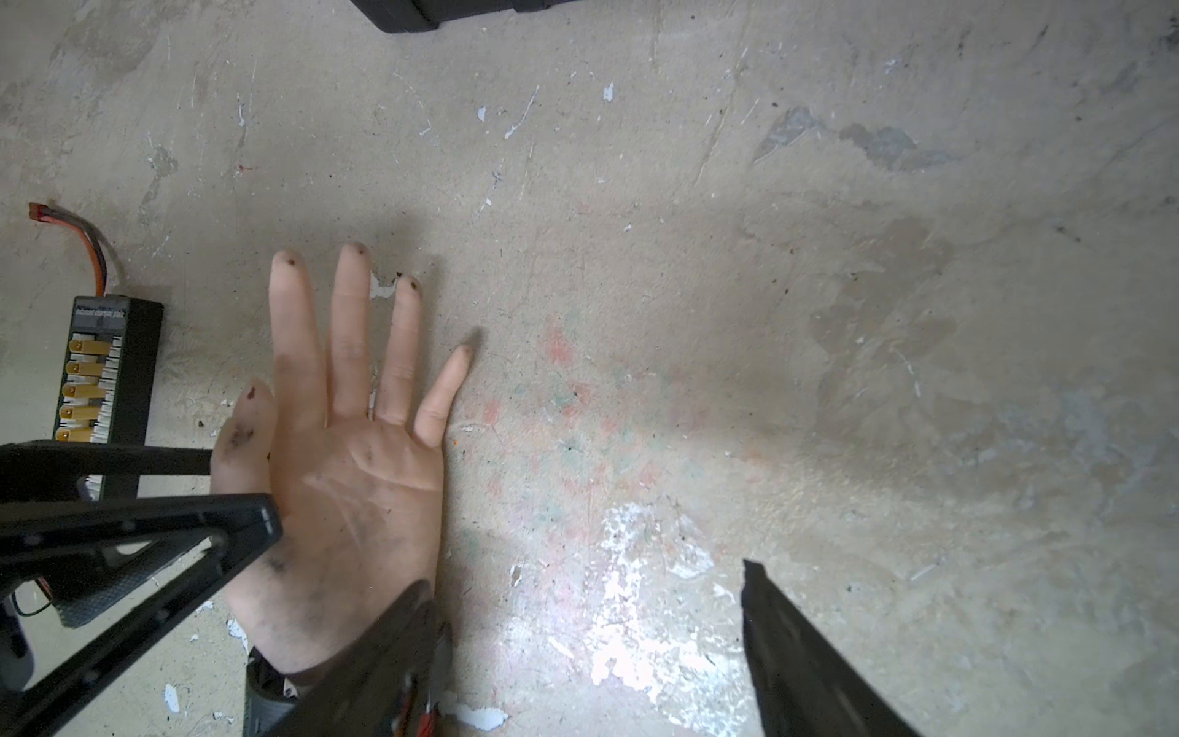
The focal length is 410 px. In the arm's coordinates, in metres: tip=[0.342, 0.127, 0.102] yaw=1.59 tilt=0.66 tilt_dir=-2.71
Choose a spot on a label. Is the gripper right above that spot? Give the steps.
Label: pixel (101, 313)
Where the gripper would land: (650, 518)
Error right in the picture ≈ -0.375 m
Error up in the picture ≈ 0.108 m
Picture right, in the arm's axes = (cos(yaw), sin(yaw)) = (cos(1.59), sin(1.59)) = (-0.019, 1.000)
Picture up, in the arm's axes = (-sin(yaw), cos(yaw)) = (-1.000, -0.019)
Move = error right × picture right + error up × picture up = -0.375 × (-0.019, 1.000) + 0.108 × (-1.000, -0.019) = (-0.101, -0.377) m
Target = tip + move = (0.342, 0.127) + (-0.101, -0.377) = (0.241, -0.250) m
Length of the move = √((-0.101)² + (-0.377)²) = 0.390 m
Lined up (within 0.02 m)? 0.390 ≥ 0.02, so no
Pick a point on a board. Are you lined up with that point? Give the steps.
Board: pixel (137, 382)
Where the gripper would land: (650, 518)
Error right in the picture ≈ -0.349 m
Error up in the picture ≈ 0.064 m
Picture right, in the arm's axes = (cos(yaw), sin(yaw)) = (cos(1.59), sin(1.59)) = (-0.019, 1.000)
Picture up, in the arm's axes = (-sin(yaw), cos(yaw)) = (-1.000, -0.019)
Move = error right × picture right + error up × picture up = -0.349 × (-0.019, 1.000) + 0.064 × (-1.000, -0.019) = (-0.057, -0.350) m
Target = tip + move = (0.342, 0.127) + (-0.057, -0.350) = (0.285, -0.223) m
Length of the move = √((-0.057)² + (-0.350)²) = 0.355 m
Lined up (within 0.02 m)? 0.355 ≥ 0.02, so no
